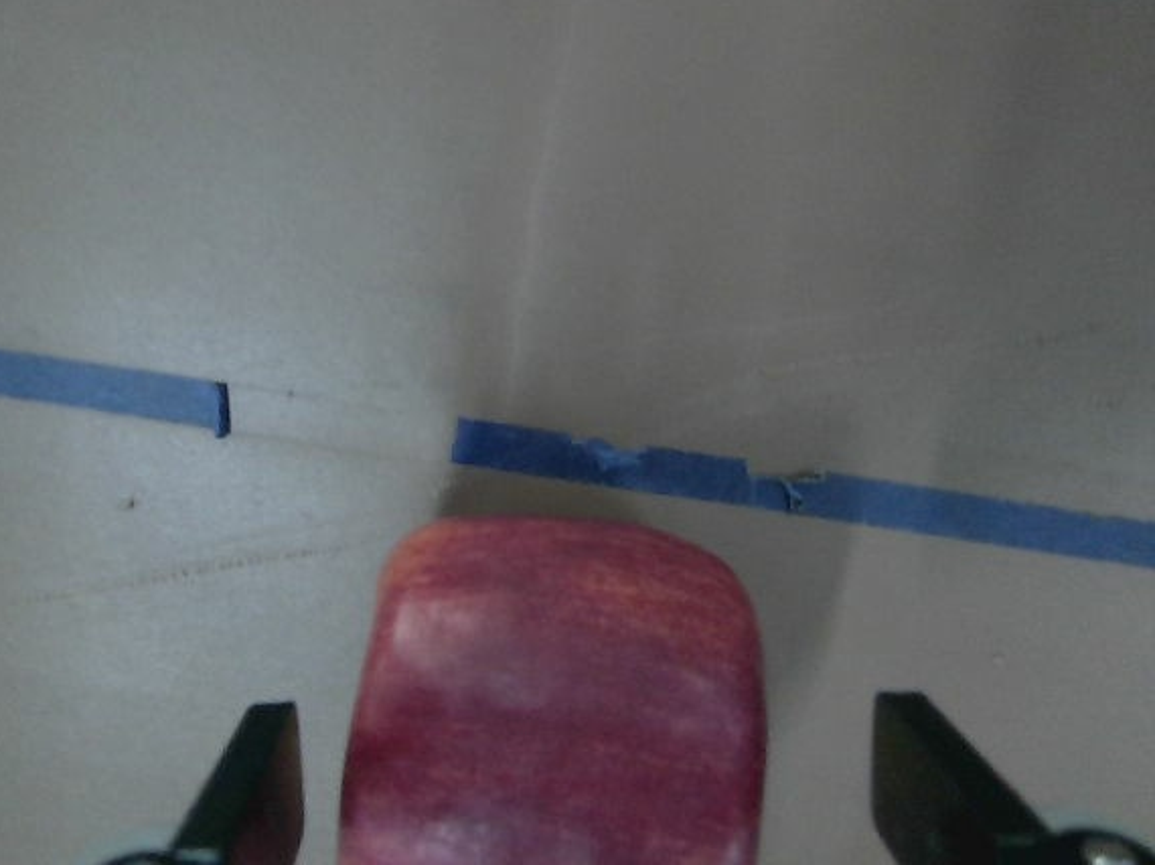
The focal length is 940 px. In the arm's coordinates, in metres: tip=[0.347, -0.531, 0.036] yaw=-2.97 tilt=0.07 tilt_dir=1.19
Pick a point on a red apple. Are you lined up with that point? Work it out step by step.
Red apple: at (558, 712)
Where the gripper would land: (580, 717)
Error right in the image ≈ -0.004 m
Error up in the image ≈ 0.013 m
Image right, in the arm's axes = (cos(yaw), sin(yaw)) = (cos(-2.97), sin(-2.97)) = (-0.985, -0.171)
Image up, in the arm's axes = (-sin(yaw), cos(yaw)) = (0.171, -0.985)
Move = error right * image right + error up * image up = -0.004 * (-0.985, -0.171) + 0.013 * (0.171, -0.985) = (0.006, -0.012) m
Target = tip + move = (0.347, -0.531) + (0.006, -0.012) = (0.353, -0.543) m
Length of the move = sqrt(0.006^2 + (-0.012)^2) = 0.013 m
Lined up (within 0.02 m)? 0.013 < 0.02, so yes
